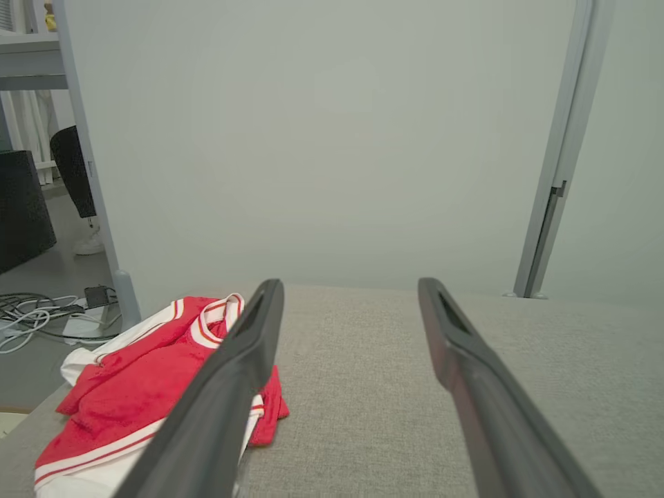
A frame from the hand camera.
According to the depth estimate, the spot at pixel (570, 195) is 0.668 m from the camera.
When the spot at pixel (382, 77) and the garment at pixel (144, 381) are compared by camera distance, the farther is the spot at pixel (382, 77).
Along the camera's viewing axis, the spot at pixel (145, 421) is 0.268 m out.
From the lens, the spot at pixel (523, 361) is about 0.329 m away.
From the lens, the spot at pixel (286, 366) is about 0.340 m away.
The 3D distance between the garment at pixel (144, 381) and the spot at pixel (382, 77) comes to 0.604 m.
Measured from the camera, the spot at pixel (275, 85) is 0.665 m away.
